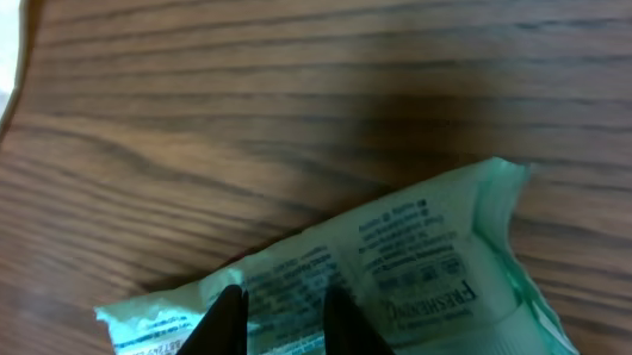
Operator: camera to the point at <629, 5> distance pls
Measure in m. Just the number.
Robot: 0.085
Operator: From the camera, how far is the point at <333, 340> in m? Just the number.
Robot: 0.082
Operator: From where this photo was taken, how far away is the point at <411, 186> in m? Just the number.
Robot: 0.102
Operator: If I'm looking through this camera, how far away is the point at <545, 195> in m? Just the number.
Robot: 0.095
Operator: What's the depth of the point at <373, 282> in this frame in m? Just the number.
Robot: 0.105
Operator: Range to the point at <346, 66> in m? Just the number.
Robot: 0.103
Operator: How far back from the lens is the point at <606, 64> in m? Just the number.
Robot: 0.087
